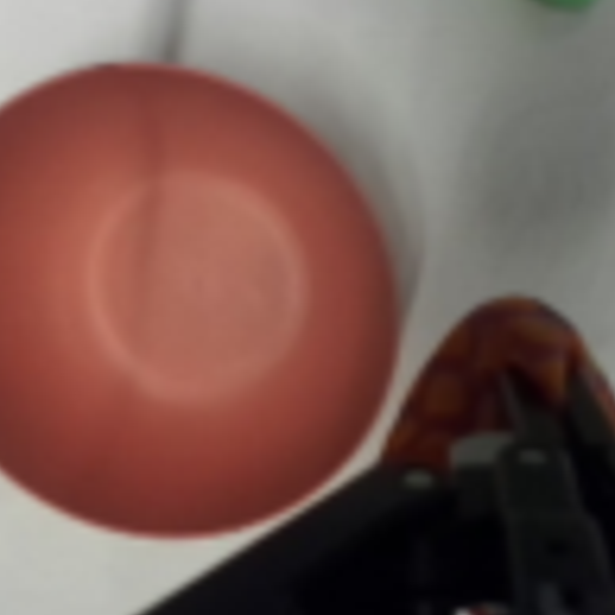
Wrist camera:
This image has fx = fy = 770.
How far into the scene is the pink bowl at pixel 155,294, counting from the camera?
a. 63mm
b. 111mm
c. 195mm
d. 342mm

d

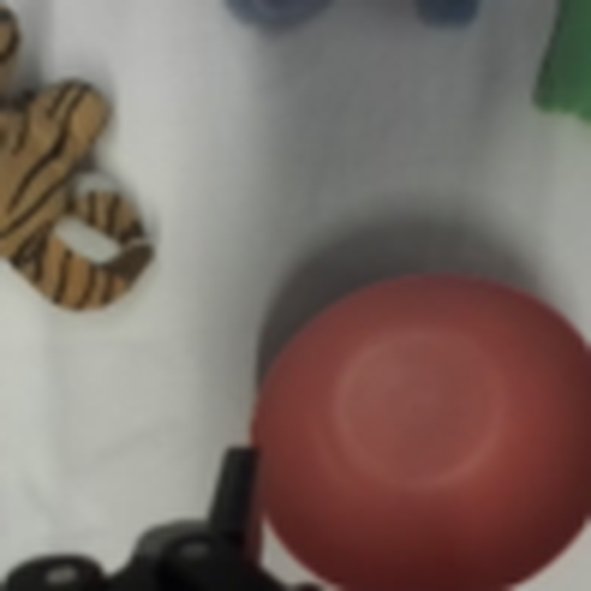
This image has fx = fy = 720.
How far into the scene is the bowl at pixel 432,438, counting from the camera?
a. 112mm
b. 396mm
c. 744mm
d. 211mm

b

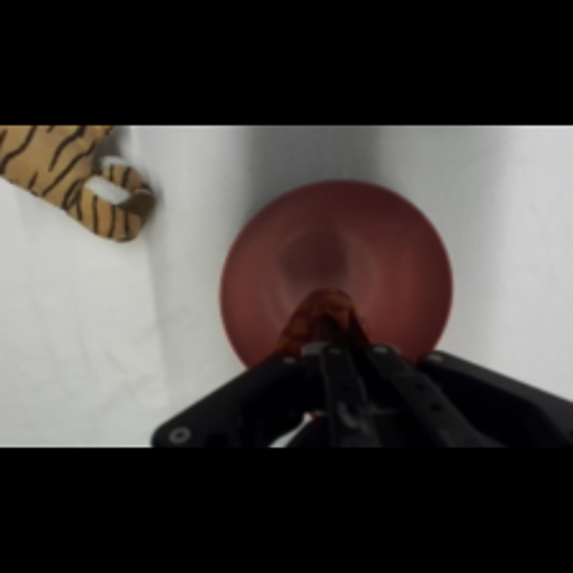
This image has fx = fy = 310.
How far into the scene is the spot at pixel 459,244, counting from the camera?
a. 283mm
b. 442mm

a

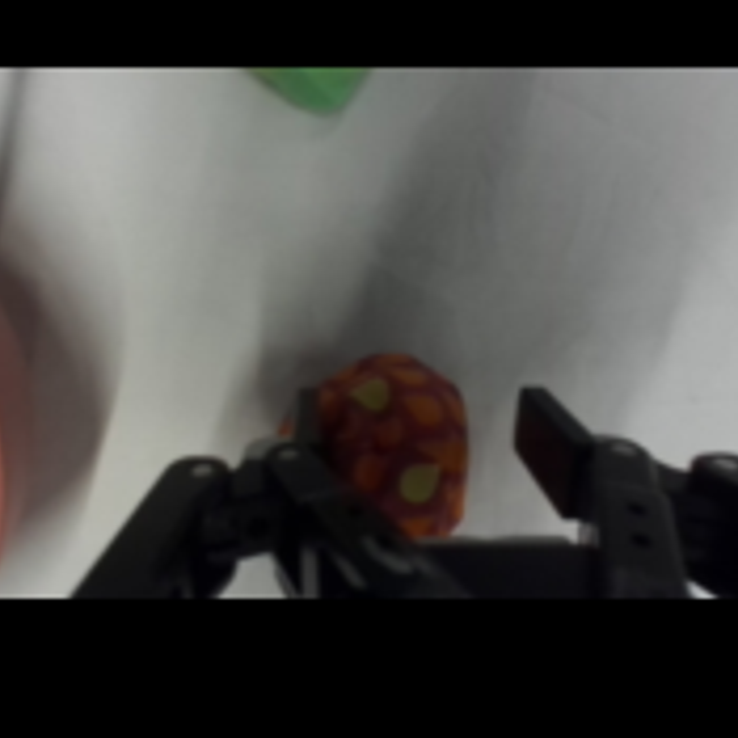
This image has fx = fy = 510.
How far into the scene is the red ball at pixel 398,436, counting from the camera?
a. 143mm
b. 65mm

a

